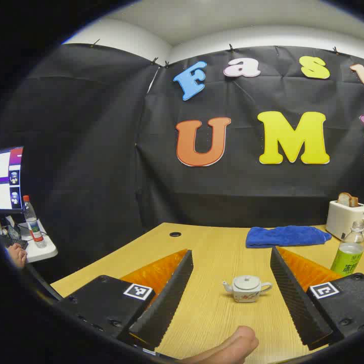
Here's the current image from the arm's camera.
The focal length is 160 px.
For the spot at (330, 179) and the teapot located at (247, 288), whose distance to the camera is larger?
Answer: Looks like the spot at (330, 179).
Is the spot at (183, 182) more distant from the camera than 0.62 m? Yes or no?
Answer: yes
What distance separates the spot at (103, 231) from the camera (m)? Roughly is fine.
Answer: Around 0.77 m.
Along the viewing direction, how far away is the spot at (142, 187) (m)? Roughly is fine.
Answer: Depth: 0.94 m.
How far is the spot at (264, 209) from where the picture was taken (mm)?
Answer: I'd say 638 mm.
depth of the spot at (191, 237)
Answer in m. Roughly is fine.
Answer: 0.65 m or so.
